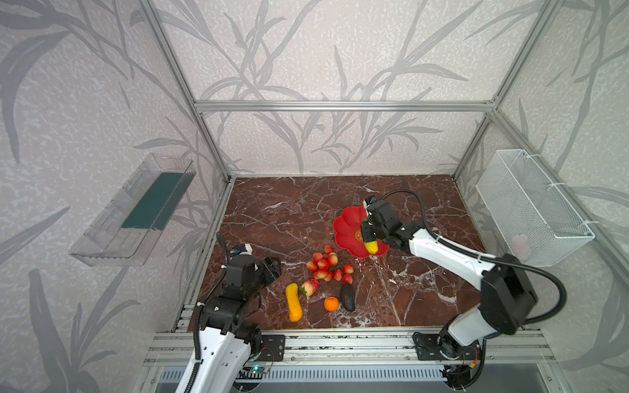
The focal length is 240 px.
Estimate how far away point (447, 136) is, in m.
1.113
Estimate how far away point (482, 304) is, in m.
0.471
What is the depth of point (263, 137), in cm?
109.9
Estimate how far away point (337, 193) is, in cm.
117.0
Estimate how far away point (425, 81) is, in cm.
91.6
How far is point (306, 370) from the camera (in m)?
0.719
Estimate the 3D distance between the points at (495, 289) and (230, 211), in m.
1.013
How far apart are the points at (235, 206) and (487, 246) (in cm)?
113.8
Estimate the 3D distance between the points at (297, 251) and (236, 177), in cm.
55.8
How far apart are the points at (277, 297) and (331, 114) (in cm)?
75.0
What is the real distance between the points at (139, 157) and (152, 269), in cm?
35.5
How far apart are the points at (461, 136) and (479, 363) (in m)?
0.884
